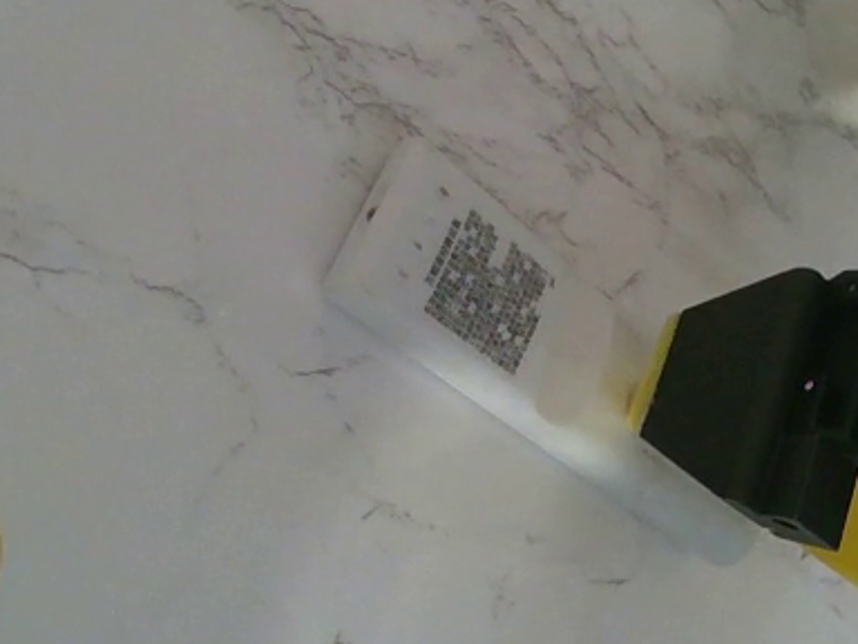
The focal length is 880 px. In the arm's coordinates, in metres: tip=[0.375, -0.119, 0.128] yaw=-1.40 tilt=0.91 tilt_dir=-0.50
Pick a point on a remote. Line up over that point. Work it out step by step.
Remote: pixel (481, 294)
Spot straight below the gripper: (89, 450)
Gap right in the image ~ 0.094 m
Gap up in the image ~ 0.040 m
Image right, in the arm's axes = (cos(yaw), sin(yaw)) = (cos(-1.40), sin(-1.40)) = (0.170, -0.985)
Image up, in the arm's axes = (-sin(yaw), cos(yaw)) = (0.985, 0.170)
Move = gap right * image right + gap up * image up = 0.094 * (0.170, -0.985) + 0.040 * (0.985, 0.170) = (0.055, -0.086) m
New position = tip + move = (0.375, -0.119) + (0.055, -0.086) = (0.430, -0.205) m
Distance to move = sqrt(0.055**2 + (-0.086)**2) = 0.102 m
Lined up already (within 0.02 m)? 0.102 >= 0.02, so no
